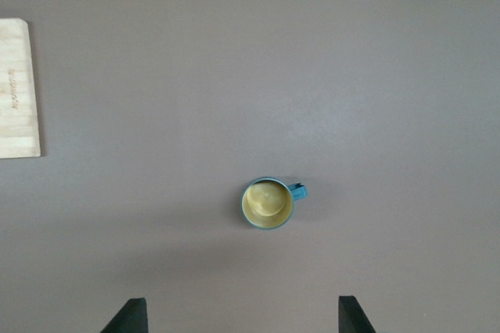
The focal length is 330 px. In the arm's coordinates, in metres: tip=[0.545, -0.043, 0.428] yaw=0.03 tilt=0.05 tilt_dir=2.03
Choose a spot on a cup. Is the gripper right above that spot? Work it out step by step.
Cup: at (267, 200)
Spot straight below the gripper: (261, 200)
Offset right in the picture ≈ 0.011 m
Offset up in the picture ≈ 0.001 m
Picture right, in the arm's axes = (cos(yaw), sin(yaw)) = (cos(0.03), sin(0.03)) = (1.000, 0.030)
Picture up, in the arm's axes = (-sin(yaw), cos(yaw)) = (-0.030, 1.000)
Move = offset right × picture right + offset up × picture up = 0.011 × (1.000, 0.030) + 0.001 × (-0.030, 1.000) = (0.011, 0.001) m
Target = tip + move = (0.545, -0.043) + (0.011, 0.001) = (0.556, -0.042) m
Length of the move = √(0.011² + 0.001²) = 0.011 m
Lined up (within 0.02 m)? 0.011 < 0.02, so yes
